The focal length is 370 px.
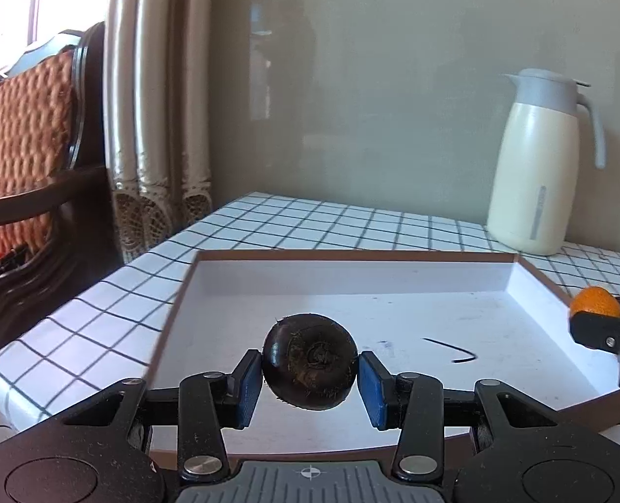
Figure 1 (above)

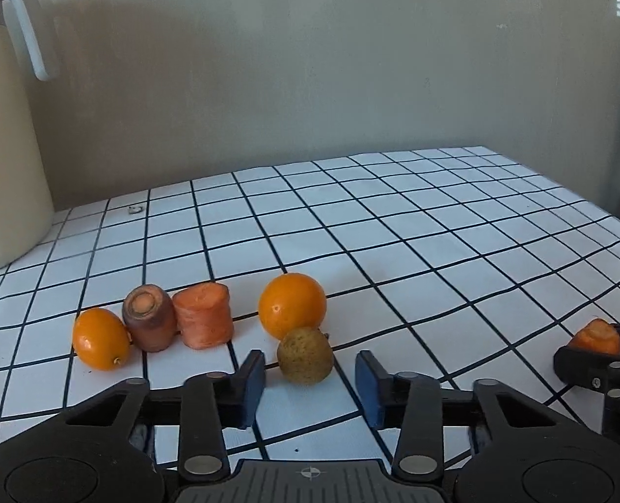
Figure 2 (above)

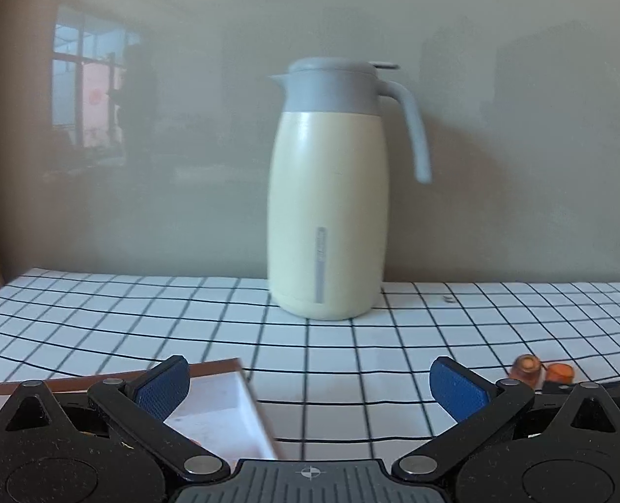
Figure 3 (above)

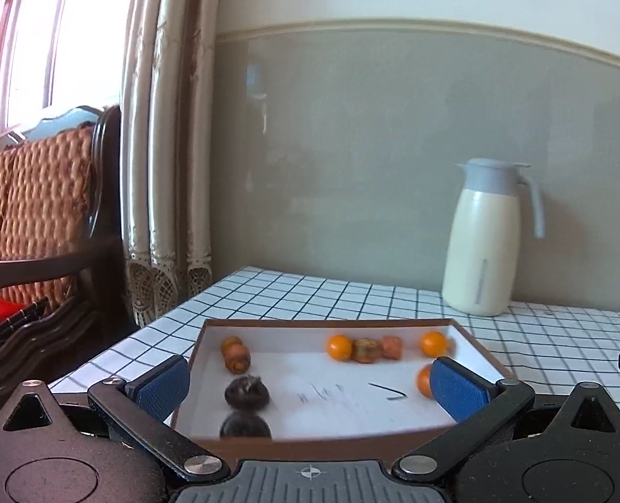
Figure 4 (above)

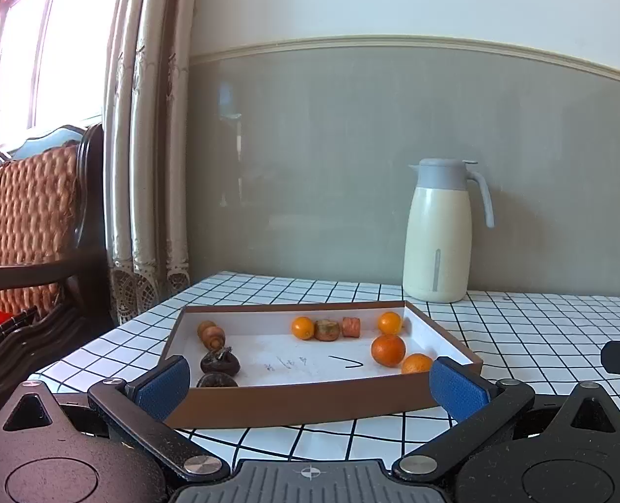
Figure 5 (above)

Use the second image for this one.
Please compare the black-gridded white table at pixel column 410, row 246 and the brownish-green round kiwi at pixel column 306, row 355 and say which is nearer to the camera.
the brownish-green round kiwi
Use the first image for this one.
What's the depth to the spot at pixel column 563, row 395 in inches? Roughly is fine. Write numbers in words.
nine inches
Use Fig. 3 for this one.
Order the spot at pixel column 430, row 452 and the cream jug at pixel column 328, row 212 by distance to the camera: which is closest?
the spot at pixel column 430, row 452
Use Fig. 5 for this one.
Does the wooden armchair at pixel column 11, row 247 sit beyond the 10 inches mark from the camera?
yes
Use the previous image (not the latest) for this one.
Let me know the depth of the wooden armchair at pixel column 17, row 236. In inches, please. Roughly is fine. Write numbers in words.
thirty-four inches
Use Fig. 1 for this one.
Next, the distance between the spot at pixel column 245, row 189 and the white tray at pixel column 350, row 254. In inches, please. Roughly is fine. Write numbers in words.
eighteen inches
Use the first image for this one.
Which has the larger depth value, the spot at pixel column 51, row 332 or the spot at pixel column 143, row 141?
the spot at pixel column 143, row 141
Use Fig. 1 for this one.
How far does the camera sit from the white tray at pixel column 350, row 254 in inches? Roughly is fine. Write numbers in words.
thirteen inches
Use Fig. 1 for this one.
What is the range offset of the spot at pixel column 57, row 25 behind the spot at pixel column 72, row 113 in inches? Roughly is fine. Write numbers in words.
nine inches
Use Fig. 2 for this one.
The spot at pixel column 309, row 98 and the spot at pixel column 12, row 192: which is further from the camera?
the spot at pixel column 309, row 98
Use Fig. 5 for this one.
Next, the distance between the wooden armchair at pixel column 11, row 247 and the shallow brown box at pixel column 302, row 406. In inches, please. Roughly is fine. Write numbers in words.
forty-two inches
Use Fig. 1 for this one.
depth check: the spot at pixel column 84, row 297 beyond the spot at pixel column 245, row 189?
no
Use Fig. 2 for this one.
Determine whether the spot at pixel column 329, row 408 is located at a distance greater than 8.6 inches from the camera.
no
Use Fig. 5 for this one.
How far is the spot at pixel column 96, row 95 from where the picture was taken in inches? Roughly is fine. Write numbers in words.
forty-two inches
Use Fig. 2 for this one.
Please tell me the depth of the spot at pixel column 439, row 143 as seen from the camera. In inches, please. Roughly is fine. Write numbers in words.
twenty inches
